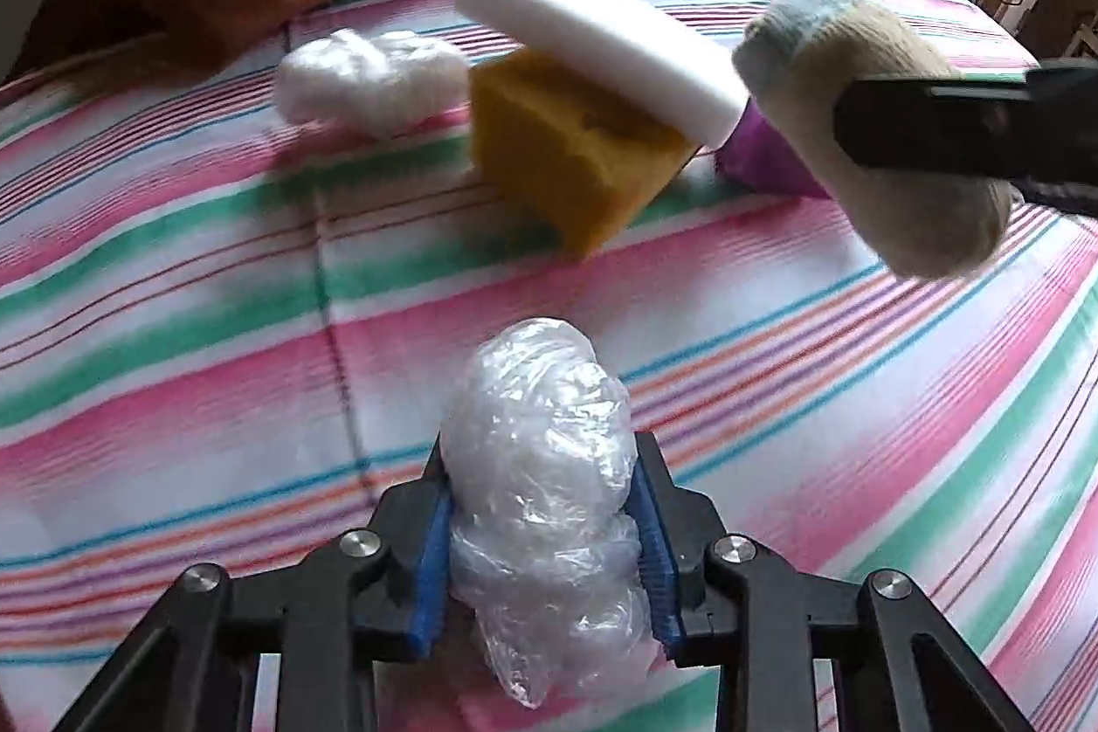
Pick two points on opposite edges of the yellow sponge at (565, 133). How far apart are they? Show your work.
Physical size ≈ 4.7 cm
Endpoints: (508, 203), (604, 87)
Size in the image = √((604 - 508)² + (203 - 87)²) = 151 px
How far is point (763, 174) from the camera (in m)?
0.18
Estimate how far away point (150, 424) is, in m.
0.12
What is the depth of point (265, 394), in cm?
12.7
